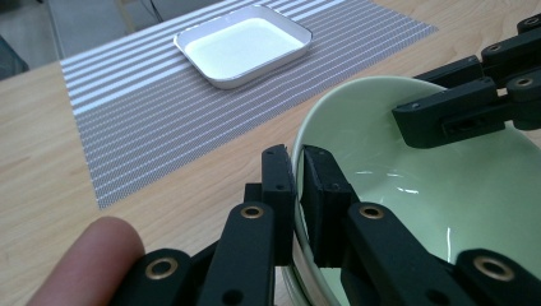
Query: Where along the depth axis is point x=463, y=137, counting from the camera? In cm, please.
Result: Around 10.5 cm
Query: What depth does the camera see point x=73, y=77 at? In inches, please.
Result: Around 14.9 in
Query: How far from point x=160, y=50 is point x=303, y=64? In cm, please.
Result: Around 21.1 cm
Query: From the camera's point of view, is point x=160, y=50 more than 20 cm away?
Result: Yes
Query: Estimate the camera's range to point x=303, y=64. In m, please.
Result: Around 0.344 m
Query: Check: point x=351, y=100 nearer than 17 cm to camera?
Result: Yes
